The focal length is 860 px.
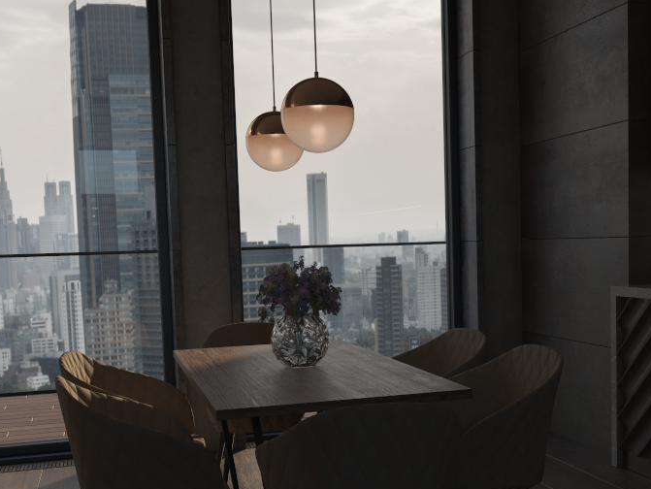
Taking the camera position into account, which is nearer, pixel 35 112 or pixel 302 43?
pixel 35 112

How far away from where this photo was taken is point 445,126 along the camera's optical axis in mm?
5736

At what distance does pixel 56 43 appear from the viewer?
16.8ft

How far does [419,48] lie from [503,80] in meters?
0.59

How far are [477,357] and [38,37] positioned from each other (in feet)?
10.7

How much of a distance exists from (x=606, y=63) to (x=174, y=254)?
8.58 feet

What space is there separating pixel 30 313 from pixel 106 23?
1760mm

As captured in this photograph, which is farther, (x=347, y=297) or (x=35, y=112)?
(x=347, y=297)

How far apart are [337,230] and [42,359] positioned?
1963 mm

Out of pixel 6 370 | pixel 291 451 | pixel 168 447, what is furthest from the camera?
pixel 6 370

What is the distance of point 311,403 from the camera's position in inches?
95.1

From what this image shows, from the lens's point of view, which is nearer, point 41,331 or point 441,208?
point 41,331

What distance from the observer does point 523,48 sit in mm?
5517

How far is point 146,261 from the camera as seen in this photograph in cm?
524

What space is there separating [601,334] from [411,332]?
4.52ft

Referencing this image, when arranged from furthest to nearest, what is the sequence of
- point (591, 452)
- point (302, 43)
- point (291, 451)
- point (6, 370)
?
point (302, 43) > point (6, 370) > point (591, 452) > point (291, 451)

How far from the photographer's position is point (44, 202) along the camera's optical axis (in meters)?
5.10

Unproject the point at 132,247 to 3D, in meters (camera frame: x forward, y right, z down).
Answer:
(5.22, -1.16, 0.02)

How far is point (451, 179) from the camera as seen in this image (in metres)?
5.70

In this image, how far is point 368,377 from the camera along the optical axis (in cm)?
282

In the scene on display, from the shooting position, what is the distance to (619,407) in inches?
171

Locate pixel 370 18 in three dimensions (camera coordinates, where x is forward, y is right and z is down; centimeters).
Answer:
(561, 29, -144)

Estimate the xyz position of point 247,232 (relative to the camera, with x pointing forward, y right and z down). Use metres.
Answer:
(5.40, -0.48, -0.07)
